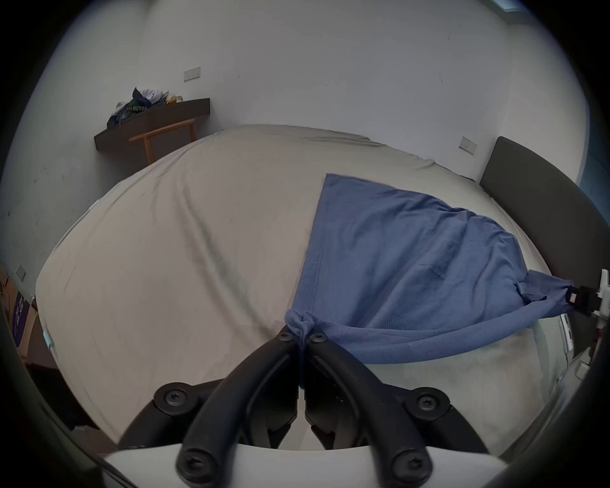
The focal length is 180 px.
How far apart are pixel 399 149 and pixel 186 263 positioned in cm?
137.8

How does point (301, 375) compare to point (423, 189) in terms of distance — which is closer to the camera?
point (301, 375)

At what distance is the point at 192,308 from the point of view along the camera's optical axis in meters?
0.172

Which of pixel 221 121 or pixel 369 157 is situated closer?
pixel 369 157

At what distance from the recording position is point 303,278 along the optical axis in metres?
0.213

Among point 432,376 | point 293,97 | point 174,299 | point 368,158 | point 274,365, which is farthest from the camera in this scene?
point 293,97

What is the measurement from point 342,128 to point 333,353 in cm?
130.5

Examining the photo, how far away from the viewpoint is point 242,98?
3.148 feet

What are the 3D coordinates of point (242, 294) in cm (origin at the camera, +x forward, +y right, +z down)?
(19.4, -7.2, 5.7)

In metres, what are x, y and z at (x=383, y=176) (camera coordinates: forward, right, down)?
(0.537, 0.258, -0.227)

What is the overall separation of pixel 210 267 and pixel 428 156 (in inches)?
58.51

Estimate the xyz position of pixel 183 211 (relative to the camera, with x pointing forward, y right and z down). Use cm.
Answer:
(29.3, -23.3, -6.5)

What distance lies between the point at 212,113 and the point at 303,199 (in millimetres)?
1351

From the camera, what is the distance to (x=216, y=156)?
52.7 cm

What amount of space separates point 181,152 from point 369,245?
79.3 cm

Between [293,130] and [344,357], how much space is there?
114.8cm

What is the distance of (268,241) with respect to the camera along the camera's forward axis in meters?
0.261

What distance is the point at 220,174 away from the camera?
0.421 metres

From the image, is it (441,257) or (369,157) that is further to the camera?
(369,157)

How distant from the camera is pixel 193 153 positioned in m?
0.564

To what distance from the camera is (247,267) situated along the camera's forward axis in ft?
0.734

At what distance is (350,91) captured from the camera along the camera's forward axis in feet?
2.819

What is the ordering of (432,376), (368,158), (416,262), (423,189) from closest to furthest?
(432,376) → (416,262) → (423,189) → (368,158)
